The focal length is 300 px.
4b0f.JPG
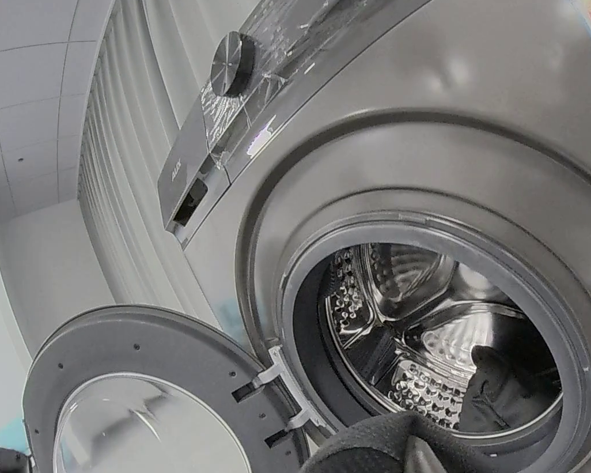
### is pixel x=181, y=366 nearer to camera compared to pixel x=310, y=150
nope

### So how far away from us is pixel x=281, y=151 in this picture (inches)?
10.2

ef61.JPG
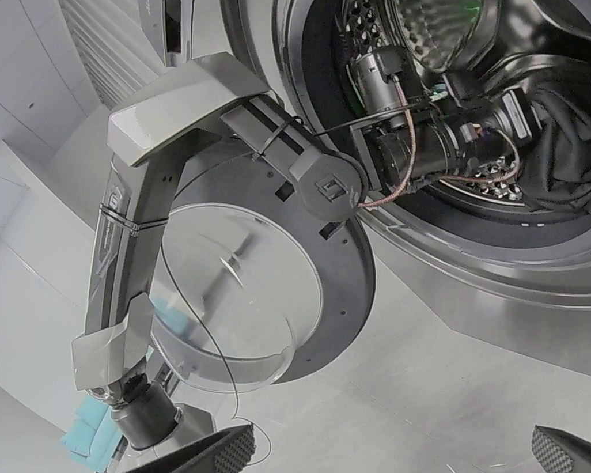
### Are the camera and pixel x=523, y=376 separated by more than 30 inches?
nope

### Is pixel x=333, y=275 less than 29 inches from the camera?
yep

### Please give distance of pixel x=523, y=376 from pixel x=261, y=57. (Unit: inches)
24.8

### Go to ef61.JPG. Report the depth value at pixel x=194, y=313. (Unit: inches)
18.7

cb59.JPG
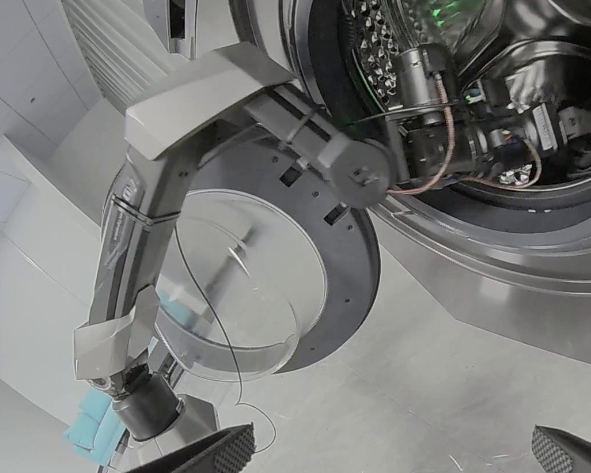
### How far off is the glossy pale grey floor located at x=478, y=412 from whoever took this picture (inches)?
16.5

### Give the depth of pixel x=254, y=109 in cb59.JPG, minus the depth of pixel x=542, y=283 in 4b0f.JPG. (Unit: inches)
3.4

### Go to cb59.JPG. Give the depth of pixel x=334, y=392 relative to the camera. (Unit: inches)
31.7

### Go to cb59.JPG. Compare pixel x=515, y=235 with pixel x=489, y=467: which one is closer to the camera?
pixel x=515, y=235

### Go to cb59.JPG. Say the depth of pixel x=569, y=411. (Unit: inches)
11.2

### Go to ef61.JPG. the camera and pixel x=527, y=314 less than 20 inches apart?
yep

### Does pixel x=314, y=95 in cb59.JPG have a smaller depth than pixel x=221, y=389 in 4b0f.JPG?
yep

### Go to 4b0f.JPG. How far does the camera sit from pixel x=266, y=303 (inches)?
14.5

